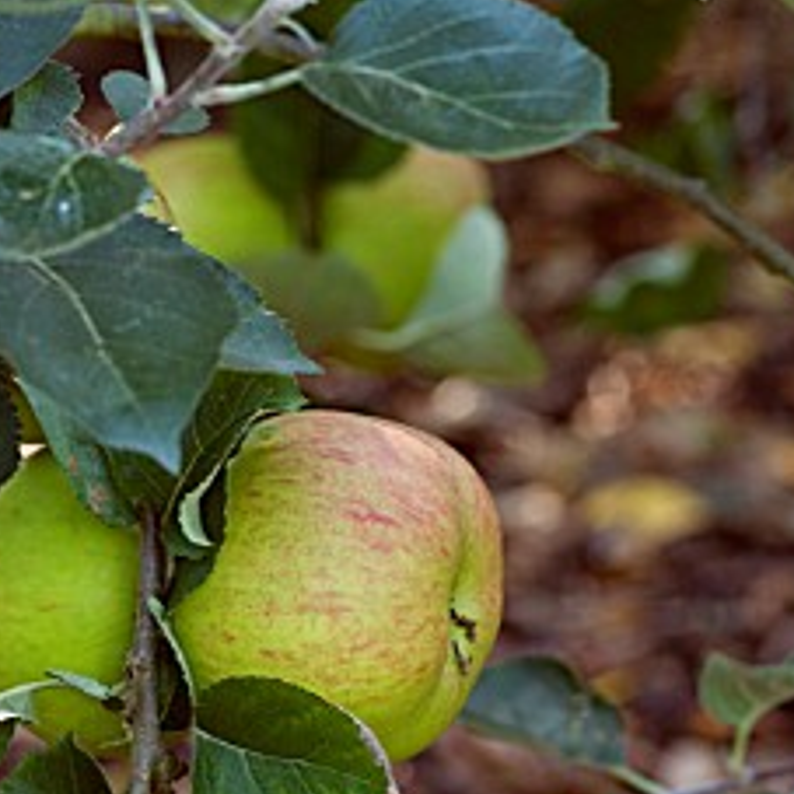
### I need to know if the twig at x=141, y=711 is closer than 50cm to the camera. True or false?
false

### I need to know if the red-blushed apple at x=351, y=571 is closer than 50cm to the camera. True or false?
false

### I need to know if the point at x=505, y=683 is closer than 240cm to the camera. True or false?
true

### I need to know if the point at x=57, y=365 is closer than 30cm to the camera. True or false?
false

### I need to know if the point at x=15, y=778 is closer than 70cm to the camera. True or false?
false

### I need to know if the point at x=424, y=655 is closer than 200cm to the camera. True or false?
true

